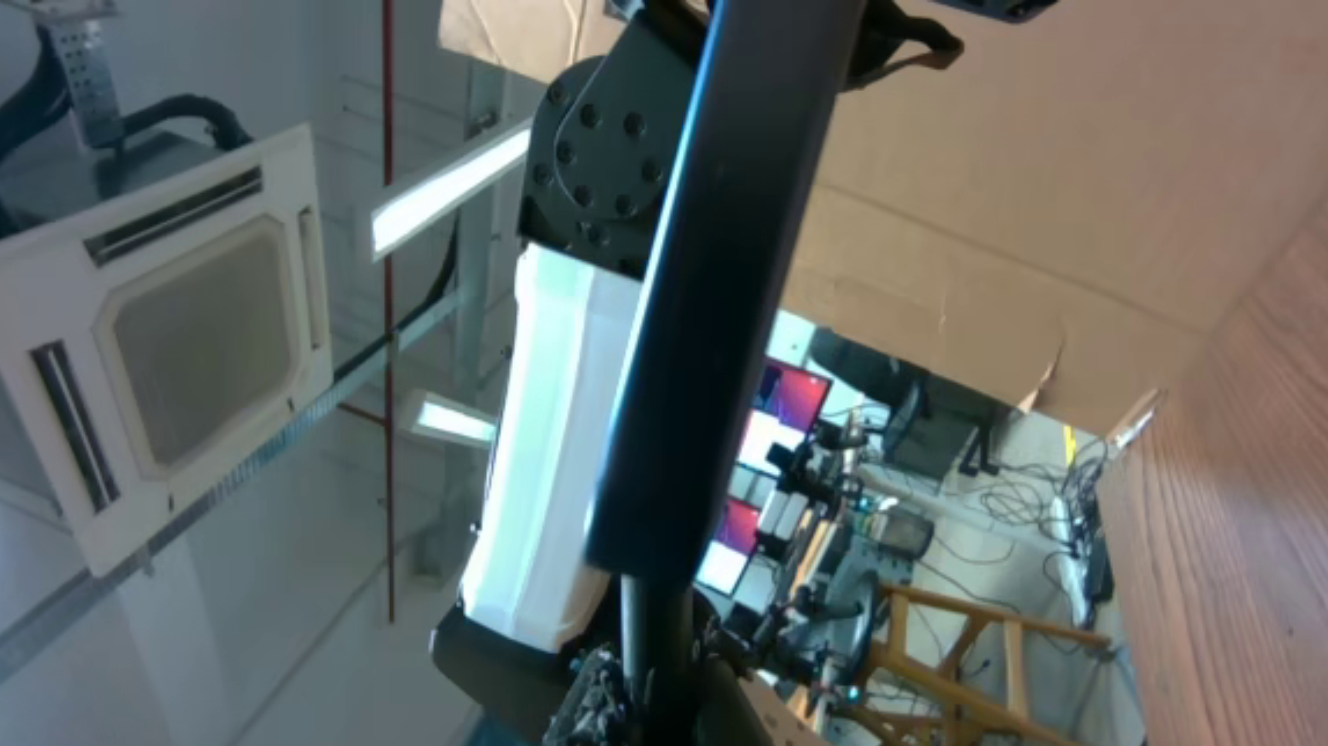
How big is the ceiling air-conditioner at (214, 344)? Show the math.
Physical span ≈ 117.2 cm
Opposite edges: (22, 419), (324, 302)
Span in the image = √((324 - 22)² + (419 - 302)²) = 324 px
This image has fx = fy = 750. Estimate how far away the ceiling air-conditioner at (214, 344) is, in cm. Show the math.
Depth = focal length · physical span / span in the image = 750 · 117.2 / 324 = 271.3 cm
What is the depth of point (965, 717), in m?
2.89
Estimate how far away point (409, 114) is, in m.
3.83
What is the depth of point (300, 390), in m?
3.35
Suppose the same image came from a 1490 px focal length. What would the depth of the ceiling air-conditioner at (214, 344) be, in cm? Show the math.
Depth = focal length · physical span / span in the image = 1490 · 117.2 / 324 = 539.0 cm
